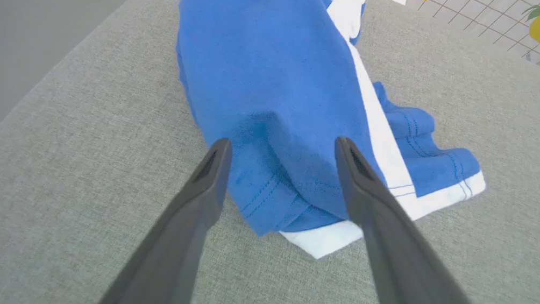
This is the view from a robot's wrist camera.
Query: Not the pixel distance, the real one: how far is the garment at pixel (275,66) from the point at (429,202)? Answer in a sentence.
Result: The garment at pixel (275,66) and the point at (429,202) are 14 cm apart.
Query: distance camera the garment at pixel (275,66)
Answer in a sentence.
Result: The camera is separated from the garment at pixel (275,66) by 16 cm.
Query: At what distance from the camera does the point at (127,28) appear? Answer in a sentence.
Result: In this image, the depth of the point at (127,28) is roughly 23 cm.
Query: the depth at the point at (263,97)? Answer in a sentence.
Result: Measured from the camera, the point at (263,97) is 14 cm away.
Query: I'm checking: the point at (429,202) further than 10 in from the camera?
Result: No.
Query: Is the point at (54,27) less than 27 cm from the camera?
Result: No.
